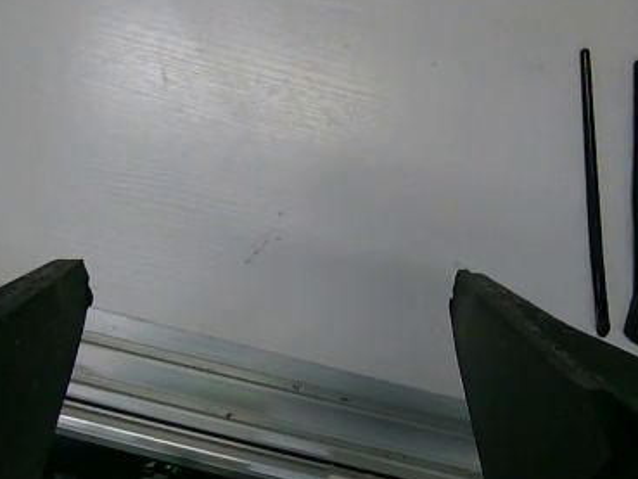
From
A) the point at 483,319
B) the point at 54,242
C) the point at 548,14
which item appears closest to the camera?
the point at 483,319

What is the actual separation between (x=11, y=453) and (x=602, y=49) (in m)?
0.401

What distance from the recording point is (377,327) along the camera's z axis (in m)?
0.438

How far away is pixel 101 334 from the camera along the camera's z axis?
446mm

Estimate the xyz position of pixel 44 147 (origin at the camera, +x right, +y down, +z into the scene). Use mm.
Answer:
(-178, -59, 430)

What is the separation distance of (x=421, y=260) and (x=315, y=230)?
0.069 m

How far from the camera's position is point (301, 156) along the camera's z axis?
425 millimetres

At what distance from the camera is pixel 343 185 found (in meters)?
0.427

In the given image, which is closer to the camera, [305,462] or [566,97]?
[566,97]

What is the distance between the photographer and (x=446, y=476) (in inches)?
18.20

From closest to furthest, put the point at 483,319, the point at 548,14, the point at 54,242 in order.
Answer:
the point at 483,319
the point at 548,14
the point at 54,242

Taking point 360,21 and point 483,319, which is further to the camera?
point 360,21

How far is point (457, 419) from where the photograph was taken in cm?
45.2

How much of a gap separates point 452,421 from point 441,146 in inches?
7.05

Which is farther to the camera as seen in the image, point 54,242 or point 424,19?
point 54,242

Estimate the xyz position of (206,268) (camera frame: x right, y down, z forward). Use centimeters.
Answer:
(-7.3, 1.9, 43.7)

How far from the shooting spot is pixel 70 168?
43.1 cm

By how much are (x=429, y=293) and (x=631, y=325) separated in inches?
4.91

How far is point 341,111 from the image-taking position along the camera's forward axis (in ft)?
1.379

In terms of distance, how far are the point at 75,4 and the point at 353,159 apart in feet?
0.664

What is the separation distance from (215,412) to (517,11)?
1.063ft

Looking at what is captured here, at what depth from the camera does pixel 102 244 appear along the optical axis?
437 millimetres

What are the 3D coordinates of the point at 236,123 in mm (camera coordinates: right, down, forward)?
(-52, -73, 424)
